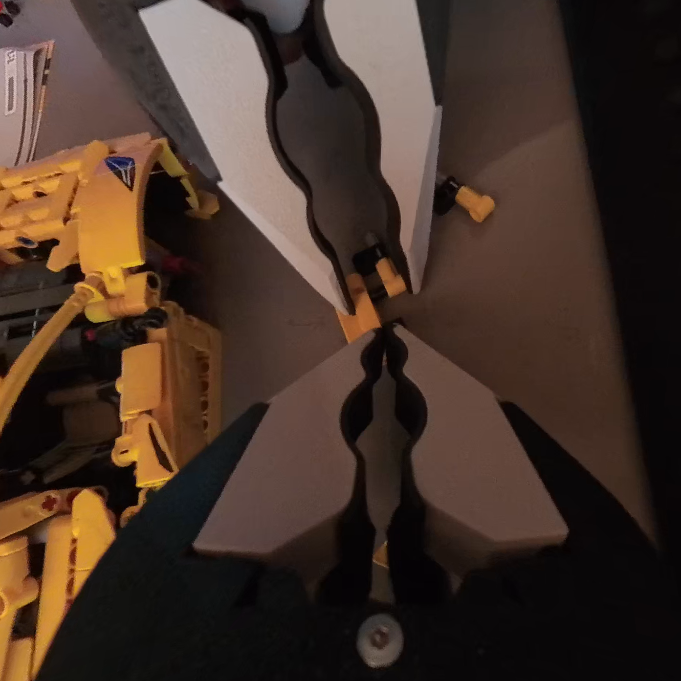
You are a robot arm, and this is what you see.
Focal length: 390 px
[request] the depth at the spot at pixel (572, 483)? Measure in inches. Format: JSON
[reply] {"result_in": 2.7}
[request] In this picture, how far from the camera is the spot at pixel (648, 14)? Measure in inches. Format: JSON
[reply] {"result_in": 5.8}
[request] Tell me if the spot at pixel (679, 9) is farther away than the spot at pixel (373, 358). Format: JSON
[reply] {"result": true}
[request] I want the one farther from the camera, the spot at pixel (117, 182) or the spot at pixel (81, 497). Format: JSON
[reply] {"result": "spot at pixel (117, 182)"}
